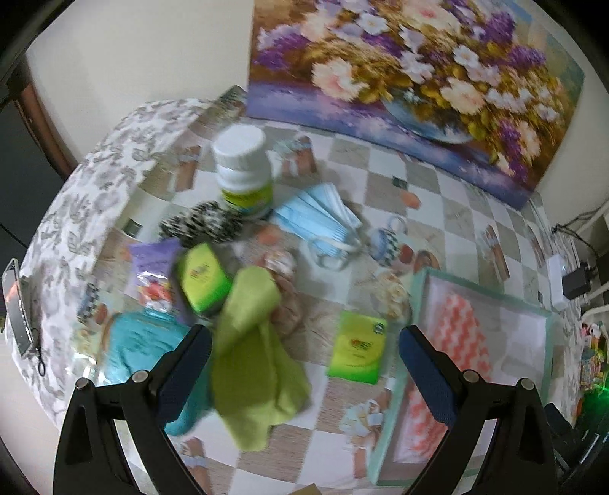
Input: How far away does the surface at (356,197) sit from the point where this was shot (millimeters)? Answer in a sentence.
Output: The camera sees the surface at (356,197) at a depth of 300 millimeters.
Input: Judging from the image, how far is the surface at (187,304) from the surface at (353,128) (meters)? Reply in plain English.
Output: Straight-line distance, the surface at (187,304) to the surface at (353,128): 0.364 meters.
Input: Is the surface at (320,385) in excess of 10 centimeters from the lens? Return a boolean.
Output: True
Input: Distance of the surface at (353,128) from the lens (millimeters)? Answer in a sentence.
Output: Seen from the camera, the surface at (353,128) lies at a depth of 346 millimeters.
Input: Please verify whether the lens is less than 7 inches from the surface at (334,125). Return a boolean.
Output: False
